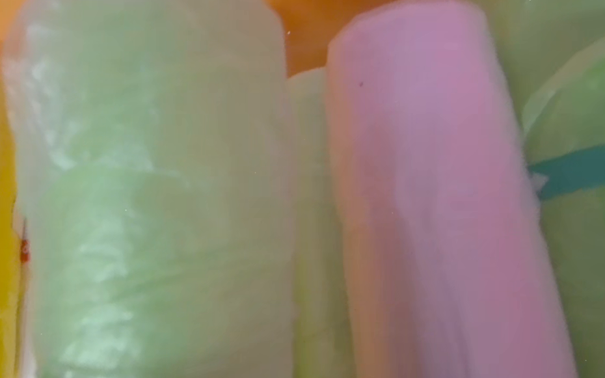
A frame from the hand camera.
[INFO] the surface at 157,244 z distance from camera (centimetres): 6.1
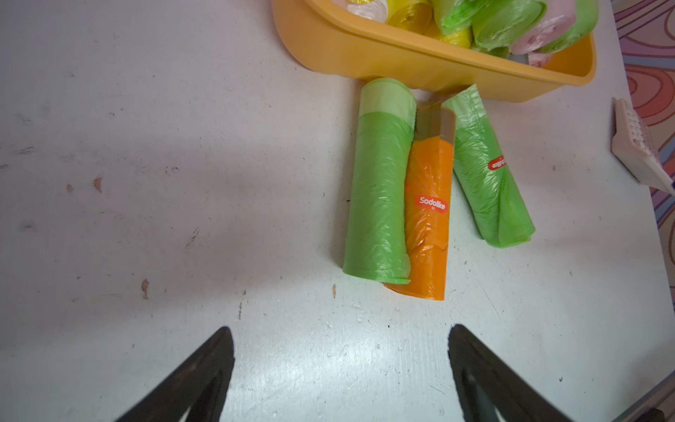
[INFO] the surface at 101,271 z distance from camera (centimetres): 13.4
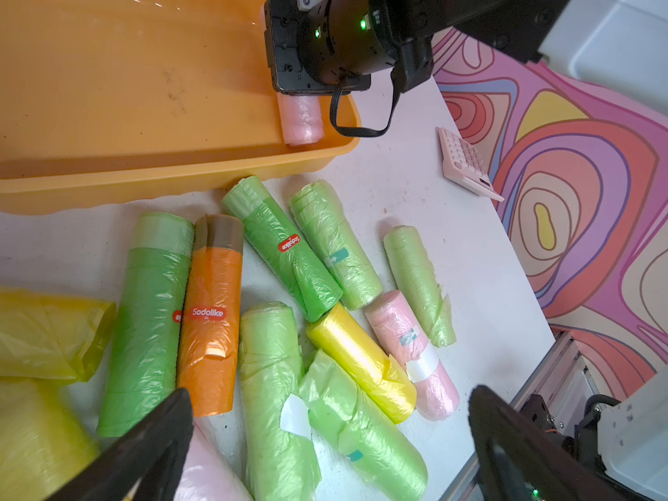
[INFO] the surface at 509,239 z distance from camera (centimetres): 64.5
